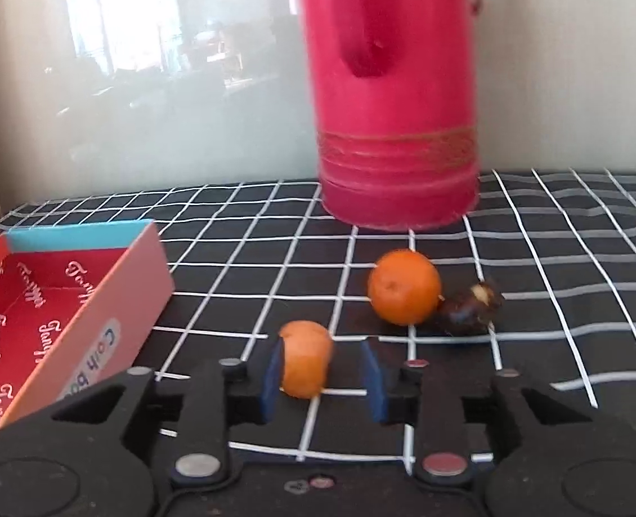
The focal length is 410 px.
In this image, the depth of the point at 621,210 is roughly 30.4 cm.
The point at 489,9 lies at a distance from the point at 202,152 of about 36.2 cm.
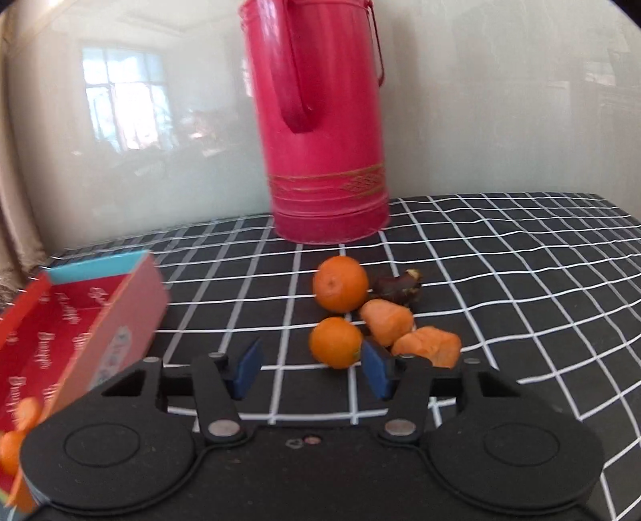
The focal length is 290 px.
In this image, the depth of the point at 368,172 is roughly 29.4 cm.
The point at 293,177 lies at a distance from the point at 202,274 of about 13.7 cm.
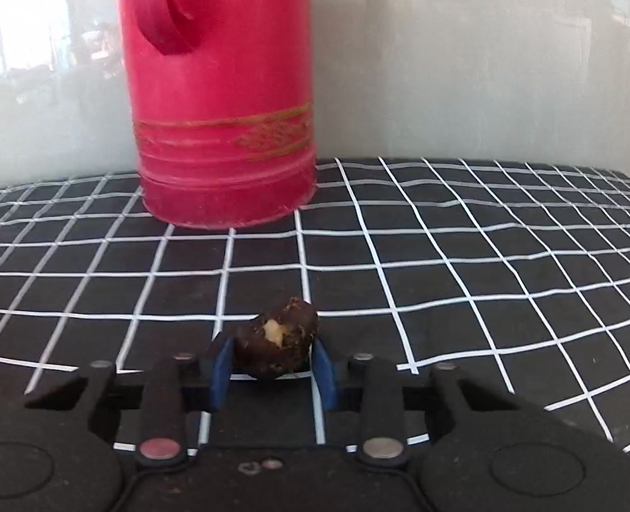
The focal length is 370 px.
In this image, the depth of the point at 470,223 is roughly 26.8 cm.
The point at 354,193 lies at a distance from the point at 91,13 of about 31.3 cm.
